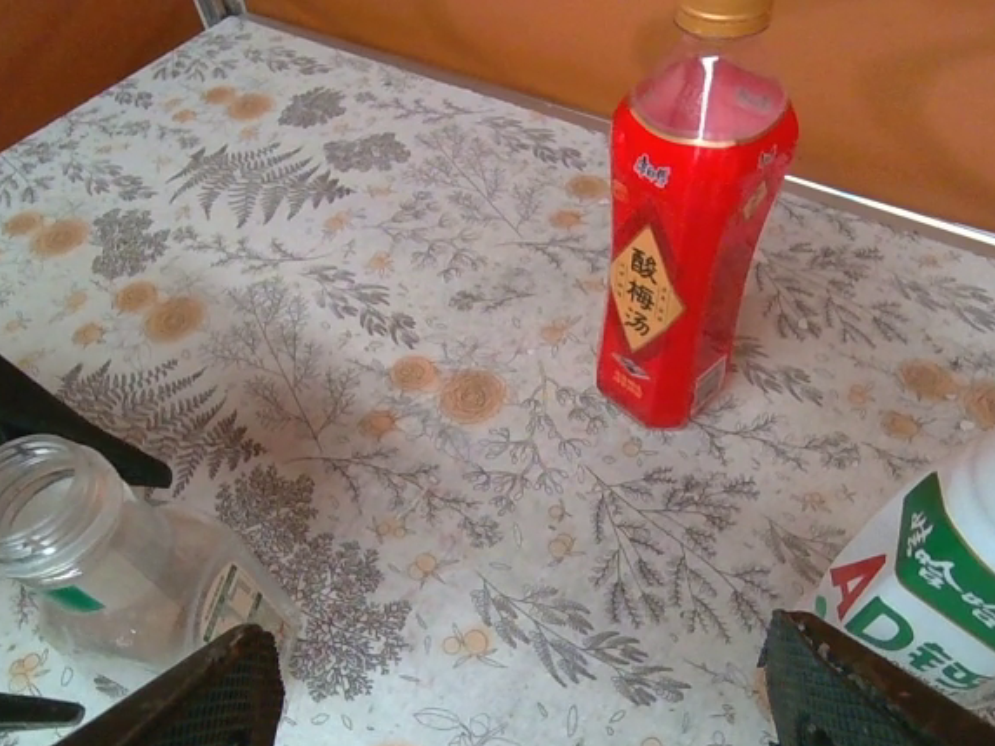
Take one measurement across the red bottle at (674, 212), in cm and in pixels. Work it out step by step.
Real size ≈ 6.2 cm
Edges: (613, 209), (767, 217)
Apparent size = √((767 - 613)² + (217 - 209)²) = 154 px
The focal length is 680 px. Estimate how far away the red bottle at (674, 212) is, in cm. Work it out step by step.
Distance = focal length · real size / apparent size = 680 · 6.2 / 154 = 27.4 cm
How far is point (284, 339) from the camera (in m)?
0.430
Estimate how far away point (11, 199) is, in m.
0.539
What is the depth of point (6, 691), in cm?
31.5
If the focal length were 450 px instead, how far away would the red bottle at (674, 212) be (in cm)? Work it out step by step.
Distance = focal length · real size / apparent size = 450 · 6.2 / 154 = 18.1 cm
